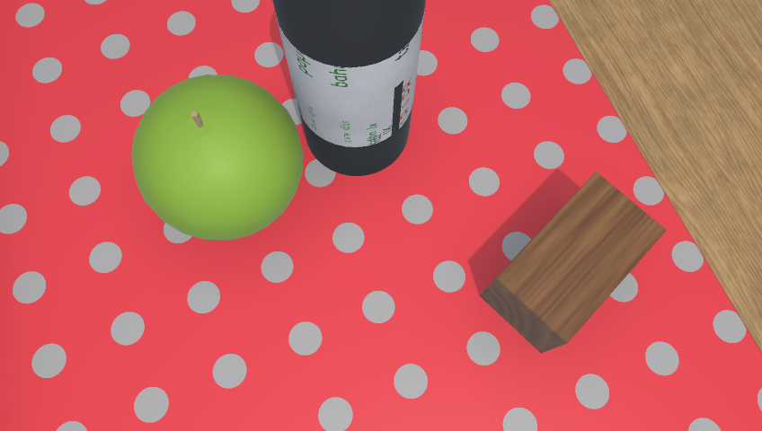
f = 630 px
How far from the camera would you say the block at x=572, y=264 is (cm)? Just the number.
29.1
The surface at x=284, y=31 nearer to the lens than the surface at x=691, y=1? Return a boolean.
true
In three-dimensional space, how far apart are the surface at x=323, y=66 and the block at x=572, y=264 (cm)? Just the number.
14.5
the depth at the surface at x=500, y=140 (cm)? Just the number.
36.0
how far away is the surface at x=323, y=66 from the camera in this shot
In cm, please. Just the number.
24.6
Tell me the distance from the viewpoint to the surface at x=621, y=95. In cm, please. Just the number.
136.8
